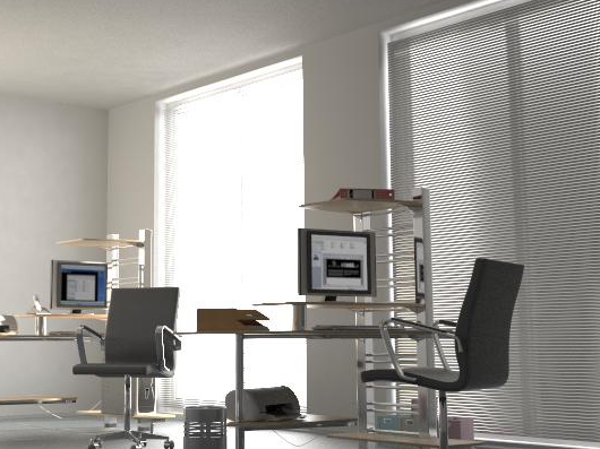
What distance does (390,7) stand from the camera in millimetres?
7034

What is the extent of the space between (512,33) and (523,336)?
1.96m

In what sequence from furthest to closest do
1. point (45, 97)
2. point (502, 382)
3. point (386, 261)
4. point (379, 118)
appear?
point (45, 97)
point (379, 118)
point (386, 261)
point (502, 382)

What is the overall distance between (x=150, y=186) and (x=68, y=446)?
3.32 m

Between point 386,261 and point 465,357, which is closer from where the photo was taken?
point 465,357

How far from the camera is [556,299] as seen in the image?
6237mm

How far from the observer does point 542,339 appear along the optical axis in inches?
247

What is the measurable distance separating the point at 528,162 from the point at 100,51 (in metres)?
3.52

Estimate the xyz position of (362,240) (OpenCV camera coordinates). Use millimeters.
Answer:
(360, 91, 5824)

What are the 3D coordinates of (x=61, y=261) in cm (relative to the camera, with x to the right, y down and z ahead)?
(-183, 29, 763)

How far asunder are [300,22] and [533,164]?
6.69ft

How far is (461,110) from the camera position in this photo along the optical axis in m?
6.86

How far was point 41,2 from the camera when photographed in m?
6.77

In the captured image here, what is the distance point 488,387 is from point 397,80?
10.1 ft

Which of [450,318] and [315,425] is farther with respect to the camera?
[450,318]

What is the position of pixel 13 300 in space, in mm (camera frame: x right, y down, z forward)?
(-2621, 694, 9047)

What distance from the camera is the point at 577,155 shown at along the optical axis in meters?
6.19

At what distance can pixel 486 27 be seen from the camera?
6.77 metres

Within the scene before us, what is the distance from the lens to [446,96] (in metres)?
6.96

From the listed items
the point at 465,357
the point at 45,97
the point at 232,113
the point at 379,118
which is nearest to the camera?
the point at 465,357

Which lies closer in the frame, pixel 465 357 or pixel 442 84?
pixel 465 357

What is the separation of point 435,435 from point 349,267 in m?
1.06

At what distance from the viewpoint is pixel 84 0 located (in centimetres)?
674
